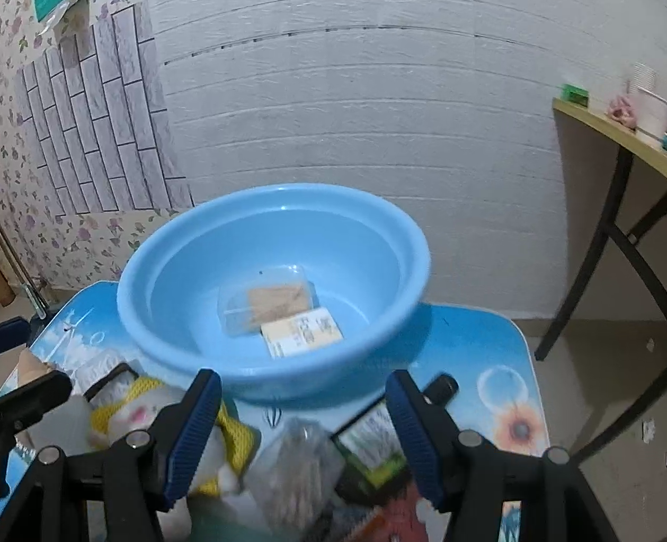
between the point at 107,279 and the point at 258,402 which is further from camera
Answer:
The point at 107,279.
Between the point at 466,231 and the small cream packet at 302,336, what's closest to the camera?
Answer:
The small cream packet at 302,336.
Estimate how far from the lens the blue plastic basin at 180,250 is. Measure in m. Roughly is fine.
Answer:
Around 0.30 meters.
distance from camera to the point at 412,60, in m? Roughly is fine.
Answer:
Around 0.53 meters.
